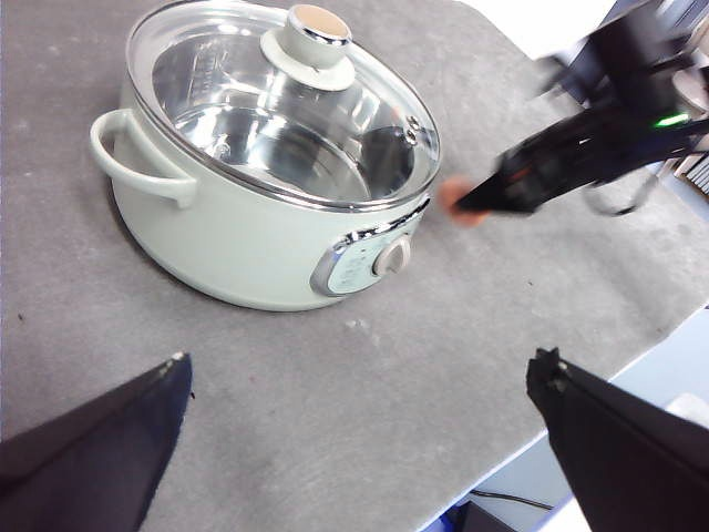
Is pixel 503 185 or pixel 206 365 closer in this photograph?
pixel 206 365

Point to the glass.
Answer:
[277, 105]

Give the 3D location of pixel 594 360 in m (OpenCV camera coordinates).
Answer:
(0.246, 0.100, 0.536)

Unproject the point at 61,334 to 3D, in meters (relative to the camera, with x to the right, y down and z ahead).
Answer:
(-0.203, 0.046, 0.342)

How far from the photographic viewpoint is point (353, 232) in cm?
34.1

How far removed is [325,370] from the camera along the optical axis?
40.3 cm

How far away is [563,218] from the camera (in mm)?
698

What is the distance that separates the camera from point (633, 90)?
378 mm

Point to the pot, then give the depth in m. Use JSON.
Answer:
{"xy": [266, 188], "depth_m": 0.302}

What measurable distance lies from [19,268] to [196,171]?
0.543 feet

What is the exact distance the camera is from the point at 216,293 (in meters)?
0.374

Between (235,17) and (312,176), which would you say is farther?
(312,176)

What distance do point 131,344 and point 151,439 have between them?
27.4 cm

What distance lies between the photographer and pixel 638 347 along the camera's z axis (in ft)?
1.901

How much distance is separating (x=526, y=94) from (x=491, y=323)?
589 millimetres

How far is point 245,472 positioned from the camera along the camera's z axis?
332 millimetres

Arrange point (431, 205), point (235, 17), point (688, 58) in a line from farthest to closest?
point (431, 205) → point (235, 17) → point (688, 58)

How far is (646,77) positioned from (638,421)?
0.360 m

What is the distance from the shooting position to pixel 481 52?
98.5 cm
